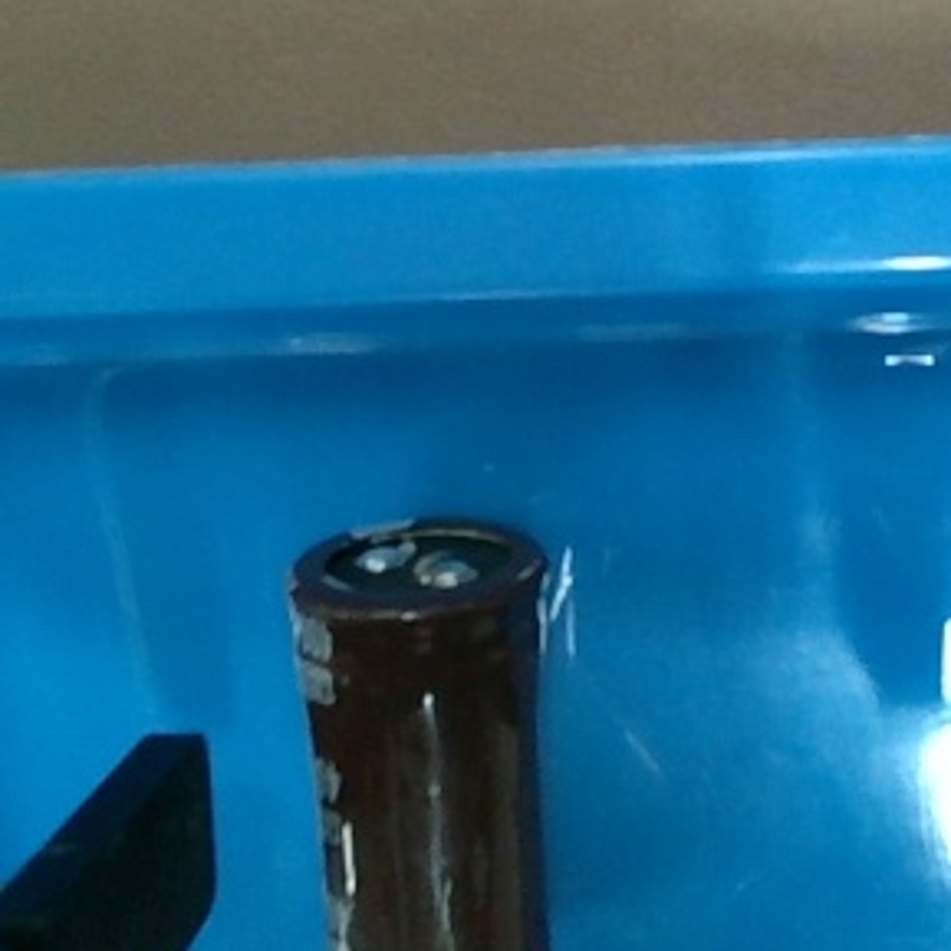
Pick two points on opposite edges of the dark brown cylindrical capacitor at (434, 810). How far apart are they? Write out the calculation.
Actual size ~ 2.5 cm
Edge pixels: (320, 814), (537, 807)
Size in pixels = sqrt((537 - 320)**2 + (814 - 807)**2) = 217 px
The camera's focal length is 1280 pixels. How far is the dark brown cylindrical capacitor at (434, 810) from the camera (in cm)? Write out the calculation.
Depth = focal length * actual size / size in pixels = 1280 * 2.5 / 217 = 14.7 cm
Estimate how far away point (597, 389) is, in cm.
15.8
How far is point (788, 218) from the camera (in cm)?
12.5
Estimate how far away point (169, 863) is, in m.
0.139
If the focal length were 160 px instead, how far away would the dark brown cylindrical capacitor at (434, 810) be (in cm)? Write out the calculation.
Depth = focal length * actual size / size in pixels = 160 * 2.5 / 217 = 1.8 cm
